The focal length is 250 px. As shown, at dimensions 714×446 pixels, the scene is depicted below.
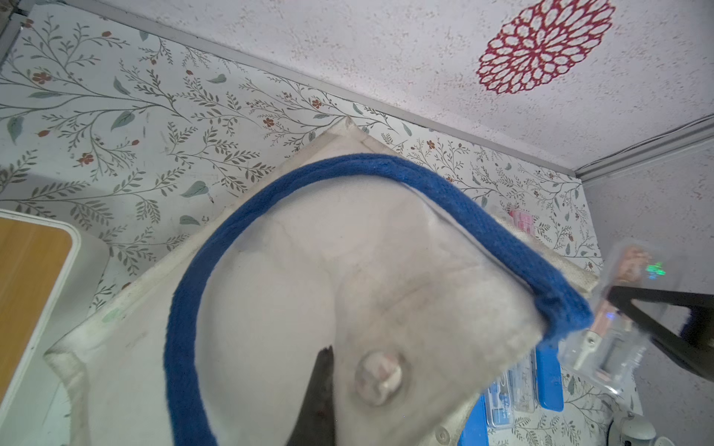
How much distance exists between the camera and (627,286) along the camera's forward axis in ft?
0.850

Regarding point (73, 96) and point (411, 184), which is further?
point (73, 96)

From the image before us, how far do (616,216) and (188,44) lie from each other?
0.994 metres

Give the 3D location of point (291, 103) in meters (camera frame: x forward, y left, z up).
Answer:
(0.395, 0.077, 0.174)

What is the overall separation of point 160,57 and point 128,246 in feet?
0.808

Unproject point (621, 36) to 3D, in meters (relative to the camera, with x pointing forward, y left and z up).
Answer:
(0.375, -0.425, 0.260)

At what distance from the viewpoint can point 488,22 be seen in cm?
36.2

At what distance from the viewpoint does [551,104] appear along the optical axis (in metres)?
0.497

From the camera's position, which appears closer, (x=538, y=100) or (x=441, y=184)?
(x=441, y=184)

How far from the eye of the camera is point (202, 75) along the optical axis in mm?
355

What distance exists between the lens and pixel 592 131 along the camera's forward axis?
0.560 metres

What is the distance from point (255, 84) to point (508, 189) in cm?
52.8

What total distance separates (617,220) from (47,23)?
1.137 meters

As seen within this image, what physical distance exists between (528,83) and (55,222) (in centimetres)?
68.3

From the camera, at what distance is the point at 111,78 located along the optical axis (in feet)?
1.025

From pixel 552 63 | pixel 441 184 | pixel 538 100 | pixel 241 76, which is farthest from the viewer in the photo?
pixel 538 100

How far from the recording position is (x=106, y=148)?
0.958ft

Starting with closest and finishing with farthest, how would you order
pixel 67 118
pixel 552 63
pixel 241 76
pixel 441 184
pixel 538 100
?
1. pixel 441 184
2. pixel 67 118
3. pixel 241 76
4. pixel 552 63
5. pixel 538 100

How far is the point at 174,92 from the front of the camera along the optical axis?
33.5 centimetres

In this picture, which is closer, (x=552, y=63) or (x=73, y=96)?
(x=73, y=96)

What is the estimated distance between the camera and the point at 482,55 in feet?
1.339

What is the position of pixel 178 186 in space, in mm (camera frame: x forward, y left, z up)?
(308, 200, 39)

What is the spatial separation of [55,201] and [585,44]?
73.5cm
